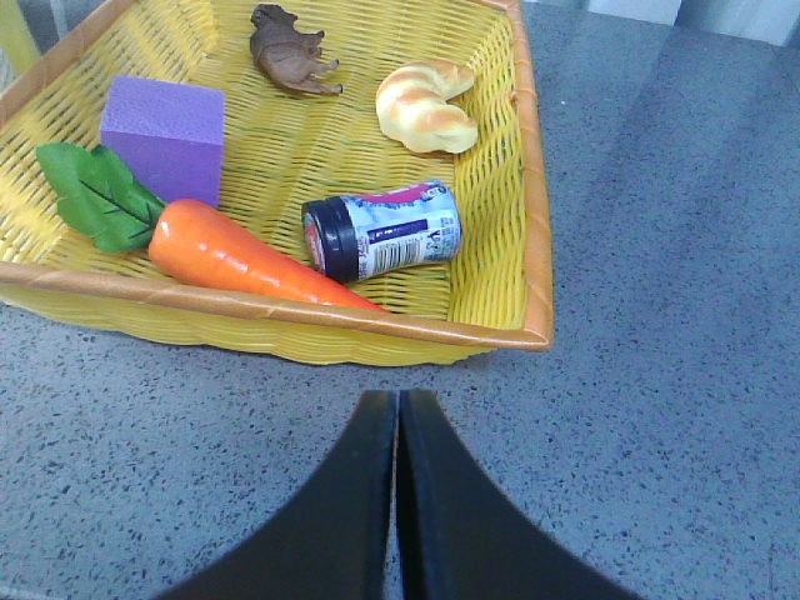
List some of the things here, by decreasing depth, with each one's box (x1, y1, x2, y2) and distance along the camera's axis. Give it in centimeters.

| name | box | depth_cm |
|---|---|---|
| brown toy turtle | [250, 4, 344, 94] | 47.7 |
| yellow tray | [0, 0, 554, 365] | 44.0 |
| toy croissant | [376, 59, 478, 154] | 42.8 |
| purple box | [100, 76, 225, 206] | 32.5 |
| small cylindrical can | [302, 180, 461, 282] | 31.9 |
| orange toy carrot | [36, 142, 385, 311] | 30.8 |

